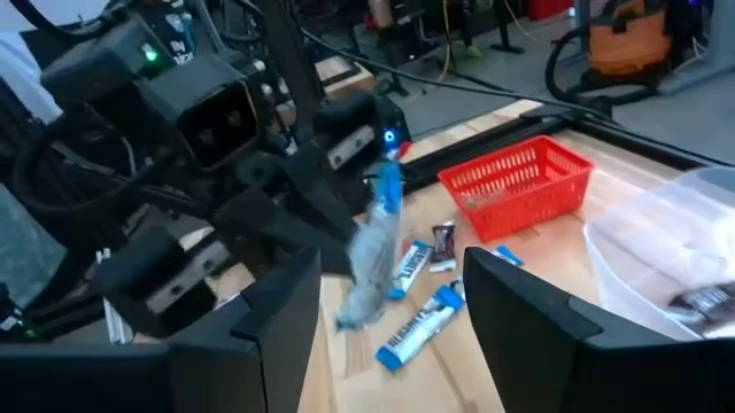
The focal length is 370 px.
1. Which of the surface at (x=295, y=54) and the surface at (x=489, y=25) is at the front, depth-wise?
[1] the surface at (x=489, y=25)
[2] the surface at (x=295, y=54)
[2] the surface at (x=295, y=54)
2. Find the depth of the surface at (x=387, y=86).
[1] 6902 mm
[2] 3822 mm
[2] 3822 mm
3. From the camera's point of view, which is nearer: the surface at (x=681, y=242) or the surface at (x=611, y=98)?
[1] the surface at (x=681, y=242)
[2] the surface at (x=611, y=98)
[1] the surface at (x=681, y=242)
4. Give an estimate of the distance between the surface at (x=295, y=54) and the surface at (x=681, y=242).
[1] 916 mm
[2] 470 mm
[2] 470 mm
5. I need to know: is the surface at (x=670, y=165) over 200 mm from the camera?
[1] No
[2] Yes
[2] Yes
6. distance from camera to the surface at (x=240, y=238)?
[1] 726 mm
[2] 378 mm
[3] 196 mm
[3] 196 mm
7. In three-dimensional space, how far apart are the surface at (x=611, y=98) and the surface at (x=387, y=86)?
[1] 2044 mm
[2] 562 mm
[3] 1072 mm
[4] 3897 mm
[1] 2044 mm
